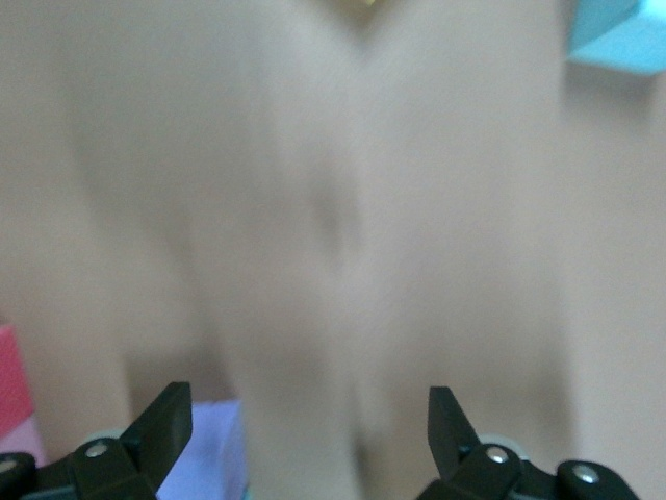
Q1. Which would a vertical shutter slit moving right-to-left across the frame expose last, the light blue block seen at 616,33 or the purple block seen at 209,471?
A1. the purple block

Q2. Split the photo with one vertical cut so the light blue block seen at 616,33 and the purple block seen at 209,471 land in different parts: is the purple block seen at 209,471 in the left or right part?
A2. left

